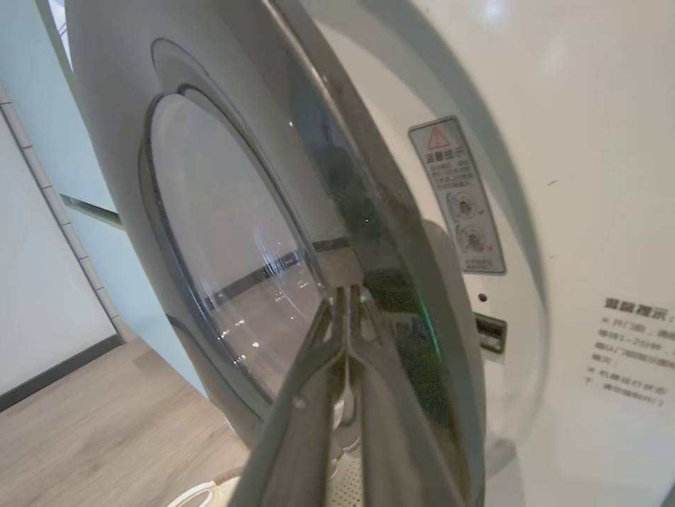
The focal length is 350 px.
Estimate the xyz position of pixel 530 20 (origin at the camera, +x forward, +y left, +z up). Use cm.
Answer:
(11.0, -6.4, 7.8)

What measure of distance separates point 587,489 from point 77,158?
0.767 m

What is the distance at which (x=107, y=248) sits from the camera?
0.716 metres

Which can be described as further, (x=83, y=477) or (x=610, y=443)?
(x=83, y=477)

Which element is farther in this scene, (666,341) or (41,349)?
(41,349)

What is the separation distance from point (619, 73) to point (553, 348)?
0.403ft

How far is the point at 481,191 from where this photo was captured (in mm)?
162

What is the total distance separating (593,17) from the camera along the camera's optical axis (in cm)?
9.9

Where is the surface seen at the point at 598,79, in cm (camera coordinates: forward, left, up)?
(10.5, -8.4, 5.6)

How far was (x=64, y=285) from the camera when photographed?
1.056m

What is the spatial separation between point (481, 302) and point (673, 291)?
86mm

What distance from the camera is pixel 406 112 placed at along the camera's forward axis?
168 millimetres

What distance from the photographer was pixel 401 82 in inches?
6.34

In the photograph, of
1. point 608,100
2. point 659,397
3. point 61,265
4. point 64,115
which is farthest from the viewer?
point 61,265

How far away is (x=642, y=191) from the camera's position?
0.110 metres

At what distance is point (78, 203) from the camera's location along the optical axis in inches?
30.36

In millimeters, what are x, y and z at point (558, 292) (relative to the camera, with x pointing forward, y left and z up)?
(150, -99, -18)

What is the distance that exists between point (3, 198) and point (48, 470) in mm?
699

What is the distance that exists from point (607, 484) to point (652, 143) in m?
0.176

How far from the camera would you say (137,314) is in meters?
0.816

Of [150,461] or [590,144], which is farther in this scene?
[150,461]

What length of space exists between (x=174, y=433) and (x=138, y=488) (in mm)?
125

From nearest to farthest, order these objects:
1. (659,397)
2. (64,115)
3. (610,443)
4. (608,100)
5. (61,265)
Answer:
(608,100) → (659,397) → (610,443) → (64,115) → (61,265)
